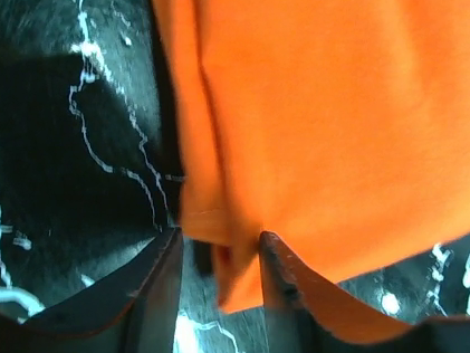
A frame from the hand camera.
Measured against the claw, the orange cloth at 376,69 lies right.
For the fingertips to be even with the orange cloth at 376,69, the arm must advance 0.04 m.
